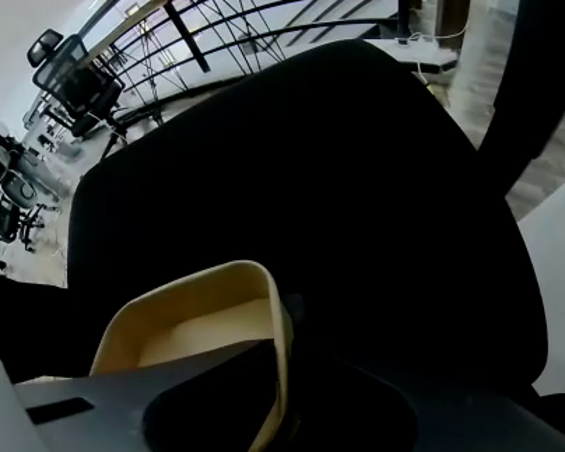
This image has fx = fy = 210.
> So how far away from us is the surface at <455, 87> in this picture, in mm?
I'd say 848 millimeters.
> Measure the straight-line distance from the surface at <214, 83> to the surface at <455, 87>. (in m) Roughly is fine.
approx 1.58 meters
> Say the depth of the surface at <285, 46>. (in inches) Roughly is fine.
The camera is 51 inches from the surface at <285, 46>.
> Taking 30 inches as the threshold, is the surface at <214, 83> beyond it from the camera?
yes
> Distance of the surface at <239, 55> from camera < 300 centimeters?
yes
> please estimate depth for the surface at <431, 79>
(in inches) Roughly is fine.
That's 36 inches.
